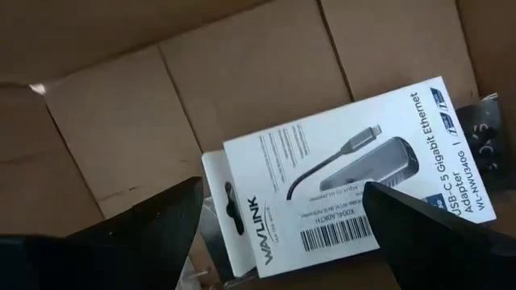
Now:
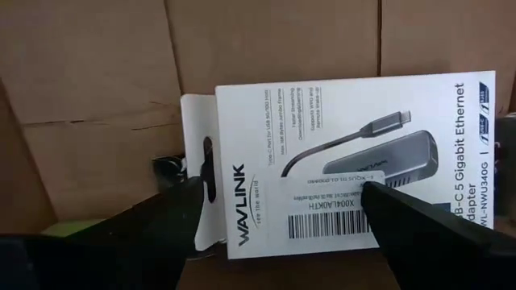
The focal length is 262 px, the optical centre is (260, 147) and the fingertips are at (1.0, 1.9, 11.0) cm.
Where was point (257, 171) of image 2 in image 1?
[267, 200]
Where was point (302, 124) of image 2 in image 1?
[293, 155]
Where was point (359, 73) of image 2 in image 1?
[335, 100]
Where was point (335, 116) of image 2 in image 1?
[318, 143]
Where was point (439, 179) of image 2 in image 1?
[424, 174]
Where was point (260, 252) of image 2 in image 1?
[284, 267]
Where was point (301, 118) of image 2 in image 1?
[292, 151]
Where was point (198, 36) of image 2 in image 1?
[204, 107]
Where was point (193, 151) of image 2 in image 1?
[218, 196]
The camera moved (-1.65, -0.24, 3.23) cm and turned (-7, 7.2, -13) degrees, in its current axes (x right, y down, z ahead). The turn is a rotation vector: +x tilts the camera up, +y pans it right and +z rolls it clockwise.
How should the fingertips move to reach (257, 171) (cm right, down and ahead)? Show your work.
In image 1: (267, 200)
Lens distortion: small
With the camera's turn undone = (267, 200) rotated by (7, -7.2, 13) degrees = (226, 164)
Shift in x = 226 - 257 = -31 px
Pixels from centre = 226 - 260 = -34 px
Depth = (focal length × move right - pixels from centre × move ahead) / shift = (262 × (-1.65) - (-34) × 3.23) / (-31) = (-432.3 - (-109.82)) / (-31) = -322.48 / (-31) = 10.4 cm
Right of the camera = (x - centre x) × depth / focal length = (257 - 260) × 10.4 / 262 = -0.1 cm
Down from the camera = (y - centre y) × depth / focal length = (171 - 147) × 10.4 / 262 = 1.0 cm
Offset = (right, down, depth) - fingertips = (-0.1, 1.0, 10.4) - (1.0, 1.9, 11.0) = (-1.1, -0.9, -0.6) cm
Would the fingertips close on that exact spot? maybe
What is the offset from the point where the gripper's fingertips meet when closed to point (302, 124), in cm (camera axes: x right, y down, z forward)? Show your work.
In image 1: (293, 155)
Lens distortion: small
With the camera's turn undone = (293, 155) rotated by (7, -7.2, 13) degrees = (261, 127)
Shift in x = 261 - 302 = -41 px
Pixels from centre = 261 - 260 = 1 px
Depth = (focal length × move right - pixels from centre × move ahead) / shift = (262 × (-1.65) - 1 × 3.23) / (-41) = (-432.3 - 3.23) / (-41) = -435.53 / (-41) = 10.6 cm
Right of the camera = (x - centre x) × depth / focal length = (302 - 260) × 10.6 / 262 = 1.7 cm
Down from the camera = (y - centre y) × depth / focal length = (124 - 147) × 10.6 / 262 = -0.9 cm
Offset = (right, down, depth) - fingertips = (1.7, -0.9, 10.6) - (1.0, 1.9, 11.0) = (0.7, -2.8, -0.4) cm
Would the fingertips close on that exact spot? no
